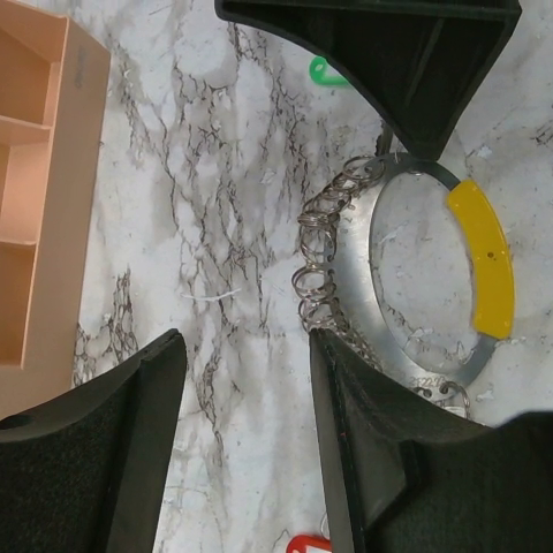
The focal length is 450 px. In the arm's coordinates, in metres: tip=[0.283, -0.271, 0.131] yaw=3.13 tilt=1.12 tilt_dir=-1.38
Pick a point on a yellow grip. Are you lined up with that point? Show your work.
Yellow grip: at (474, 212)
Going straight down, the gripper lands at: (334, 352)
Offset right in the image: about 0.077 m
Offset up in the image: about 0.069 m
Image right, in the arm's axes = (cos(yaw), sin(yaw)) = (cos(3.13), sin(3.13)) = (-1.000, 0.012)
Image up, in the arm's axes = (-sin(yaw), cos(yaw)) = (-0.012, -1.000)
Move = offset right * image right + offset up * image up = 0.077 * (-1.000, 0.012) + 0.069 * (-0.012, -1.000) = (-0.078, -0.068) m
New position = tip + move = (0.283, -0.271) + (-0.078, -0.068) = (0.205, -0.339) m
Distance to move = sqrt((-0.078)^2 + (-0.068)^2) = 0.103 m
Lined up (within 0.02 m)? 0.103 >= 0.02, so no
